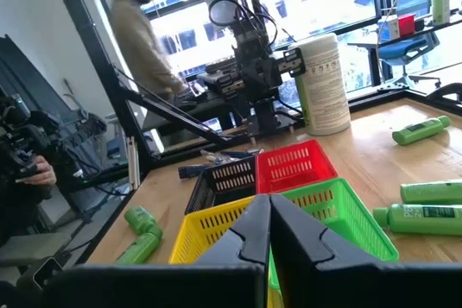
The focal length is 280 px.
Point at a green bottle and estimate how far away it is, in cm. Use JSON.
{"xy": [425, 219], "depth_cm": 30.4}
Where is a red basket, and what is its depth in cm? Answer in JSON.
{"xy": [294, 166], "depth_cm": 51.8}
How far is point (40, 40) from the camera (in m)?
3.16
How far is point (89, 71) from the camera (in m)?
3.32
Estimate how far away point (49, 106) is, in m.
2.70
